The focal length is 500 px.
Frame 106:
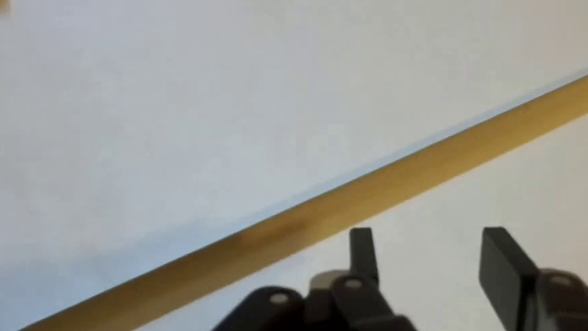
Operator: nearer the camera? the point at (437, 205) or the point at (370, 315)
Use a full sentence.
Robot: Of the point at (437, 205) and the point at (370, 315), the shallower in depth is the point at (370, 315).
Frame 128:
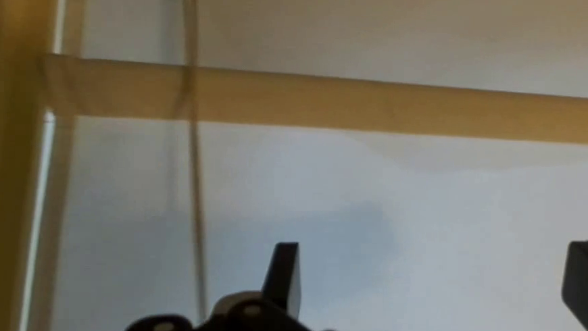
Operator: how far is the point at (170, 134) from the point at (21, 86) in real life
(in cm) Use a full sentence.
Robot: Measured in 3D, the distance from the point at (21, 86) to the point at (170, 134) is 5.7 centimeters.
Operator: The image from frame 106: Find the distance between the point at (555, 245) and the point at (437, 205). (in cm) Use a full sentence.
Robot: A straight line from the point at (555, 245) to the point at (437, 205) would be 9.0 centimeters long.
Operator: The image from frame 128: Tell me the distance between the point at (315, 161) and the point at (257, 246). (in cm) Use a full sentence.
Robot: The real-world distance between the point at (315, 161) and the point at (257, 246) is approximately 4.7 centimeters.
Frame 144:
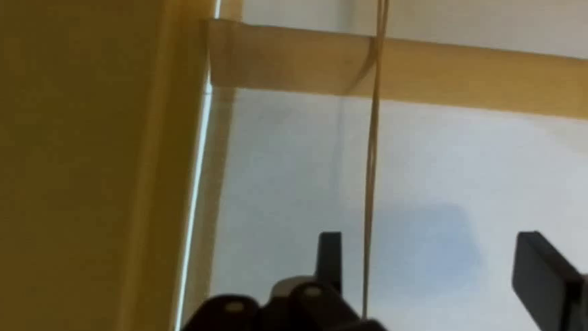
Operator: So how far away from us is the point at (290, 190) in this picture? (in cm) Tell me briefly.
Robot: The depth at the point at (290, 190) is 18.6 centimeters.
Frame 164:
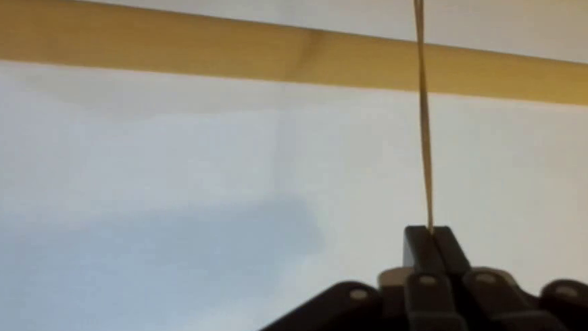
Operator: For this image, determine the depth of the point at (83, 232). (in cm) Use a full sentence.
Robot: Measured from the camera, the point at (83, 232) is 19.1 centimeters away.
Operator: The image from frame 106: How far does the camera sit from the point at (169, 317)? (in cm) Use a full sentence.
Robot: The point at (169, 317) has a depth from the camera of 23.4 centimeters.
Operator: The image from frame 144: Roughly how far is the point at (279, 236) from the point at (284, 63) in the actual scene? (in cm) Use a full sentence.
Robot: The straight-line distance between the point at (279, 236) and the point at (284, 63) is 6.3 centimeters.
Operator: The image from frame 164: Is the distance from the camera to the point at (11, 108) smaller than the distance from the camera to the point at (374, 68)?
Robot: yes
